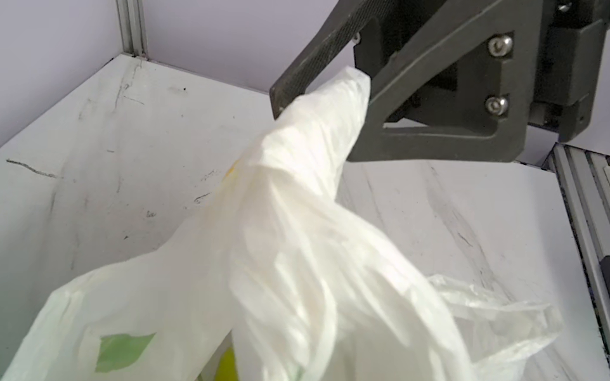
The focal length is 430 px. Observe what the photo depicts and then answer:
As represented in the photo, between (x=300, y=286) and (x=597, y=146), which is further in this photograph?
(x=597, y=146)

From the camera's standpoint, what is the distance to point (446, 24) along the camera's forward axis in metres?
0.143

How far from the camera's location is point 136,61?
27.07 inches

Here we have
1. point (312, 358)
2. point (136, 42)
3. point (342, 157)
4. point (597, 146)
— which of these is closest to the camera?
point (312, 358)

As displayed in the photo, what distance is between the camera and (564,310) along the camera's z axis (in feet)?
1.551

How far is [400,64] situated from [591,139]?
664 mm

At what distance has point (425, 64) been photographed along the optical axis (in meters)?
0.142

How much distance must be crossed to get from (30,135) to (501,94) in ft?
1.875

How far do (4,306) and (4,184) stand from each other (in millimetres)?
158

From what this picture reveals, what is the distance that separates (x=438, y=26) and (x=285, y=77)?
0.056 meters

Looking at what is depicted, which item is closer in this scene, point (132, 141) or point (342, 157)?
point (342, 157)

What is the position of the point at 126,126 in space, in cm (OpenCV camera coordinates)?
(-24.8, -8.4, 57.4)

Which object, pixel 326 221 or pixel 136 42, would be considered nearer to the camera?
pixel 326 221

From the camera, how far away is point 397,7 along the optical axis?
0.185 metres

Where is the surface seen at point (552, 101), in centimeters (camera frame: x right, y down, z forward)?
(9.1, -3.2, 16.3)

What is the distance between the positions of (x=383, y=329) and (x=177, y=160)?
498mm

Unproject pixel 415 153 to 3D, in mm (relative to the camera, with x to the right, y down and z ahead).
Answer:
(41, -14, 163)

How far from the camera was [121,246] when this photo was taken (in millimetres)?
442

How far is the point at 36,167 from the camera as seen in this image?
0.498 meters

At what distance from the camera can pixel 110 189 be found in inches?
19.35

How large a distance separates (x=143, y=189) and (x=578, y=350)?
483 millimetres

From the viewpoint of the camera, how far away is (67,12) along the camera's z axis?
0.584 metres

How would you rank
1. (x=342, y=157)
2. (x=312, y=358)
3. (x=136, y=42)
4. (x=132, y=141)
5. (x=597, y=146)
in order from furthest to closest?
(x=136, y=42) > (x=597, y=146) > (x=132, y=141) > (x=342, y=157) > (x=312, y=358)
